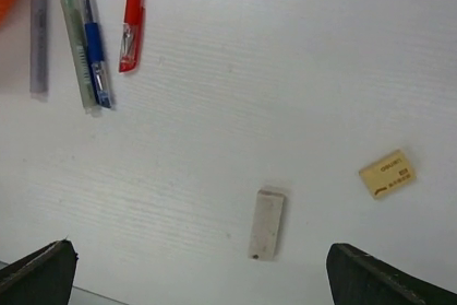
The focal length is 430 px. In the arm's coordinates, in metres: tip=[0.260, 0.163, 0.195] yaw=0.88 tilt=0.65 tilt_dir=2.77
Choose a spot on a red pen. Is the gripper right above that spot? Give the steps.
Red pen: at (134, 10)
Where the gripper would land: (261, 160)
Offset right in the picture ≈ -0.095 m
Offset up in the picture ≈ 0.111 m
Picture right, in the arm's axes = (cos(yaw), sin(yaw)) = (cos(0.88), sin(0.88)) = (0.637, 0.771)
Picture up, in the arm's axes = (-sin(yaw), cos(yaw)) = (-0.771, 0.637)
Move = offset right × picture right + offset up × picture up = -0.095 × (0.637, 0.771) + 0.111 × (-0.771, 0.637) = (-0.146, -0.003) m
Target = tip + move = (0.260, 0.163) + (-0.146, -0.003) = (0.114, 0.160) m
Length of the move = √((-0.146)² + (-0.003)²) = 0.146 m
Lined up (within 0.02 m)? 0.146 ≥ 0.02, so no
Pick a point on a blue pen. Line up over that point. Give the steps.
Blue pen: at (96, 54)
Where the gripper would land: (261, 160)
Offset right in the picture ≈ -0.128 m
Offset up in the picture ≈ 0.081 m
Picture right, in the arm's axes = (cos(yaw), sin(yaw)) = (cos(0.88), sin(0.88)) = (0.637, 0.771)
Picture up, in the arm's axes = (-sin(yaw), cos(yaw)) = (-0.771, 0.637)
Move = offset right × picture right + offset up × picture up = -0.128 × (0.637, 0.771) + 0.081 × (-0.771, 0.637) = (-0.144, -0.047) m
Target = tip + move = (0.260, 0.163) + (-0.144, -0.047) = (0.116, 0.116) m
Length of the move = √((-0.144)² + (-0.047)²) = 0.151 m
Lined up before the move (within 0.02 m)? 0.151 ≥ 0.02, so no
